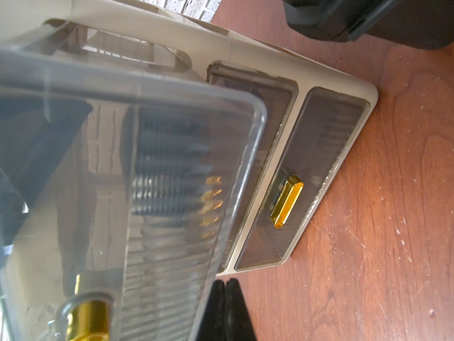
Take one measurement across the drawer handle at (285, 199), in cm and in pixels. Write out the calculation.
Real size ≈ 4.7 cm
Endpoints: (274, 224), (297, 176)
Size in pixels = √((297 − 274)² + (224 − 176)²) = 53 px
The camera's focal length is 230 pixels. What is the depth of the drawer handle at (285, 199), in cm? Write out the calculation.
Distance from the camera = focal length × real size ÷ size in pixels = 230 × 4.7 ÷ 53 = 20.4 cm
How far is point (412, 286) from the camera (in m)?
0.165
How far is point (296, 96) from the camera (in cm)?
15.5
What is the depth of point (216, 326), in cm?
7.0
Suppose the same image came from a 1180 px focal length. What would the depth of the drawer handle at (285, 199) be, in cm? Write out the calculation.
Distance from the camera = focal length × real size ÷ size in pixels = 1180 × 4.7 ÷ 53 = 104.6 cm
